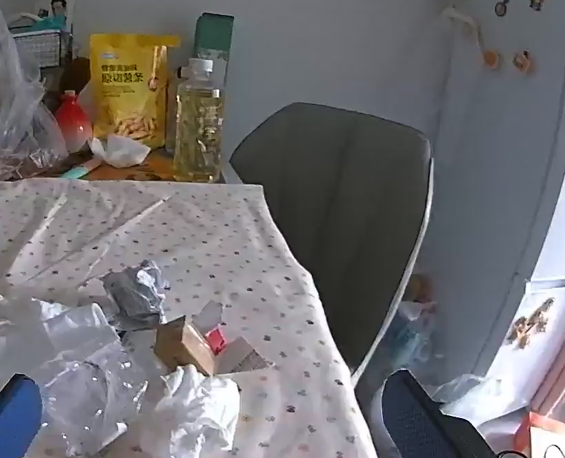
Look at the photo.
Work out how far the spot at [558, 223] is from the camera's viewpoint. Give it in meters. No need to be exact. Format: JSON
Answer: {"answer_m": 0.94}
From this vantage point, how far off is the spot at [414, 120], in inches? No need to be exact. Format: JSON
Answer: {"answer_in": 52}
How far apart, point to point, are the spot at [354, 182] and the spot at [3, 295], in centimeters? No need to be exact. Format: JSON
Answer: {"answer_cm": 73}
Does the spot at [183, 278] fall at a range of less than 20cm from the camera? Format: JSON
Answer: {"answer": false}
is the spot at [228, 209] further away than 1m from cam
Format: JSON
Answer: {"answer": false}
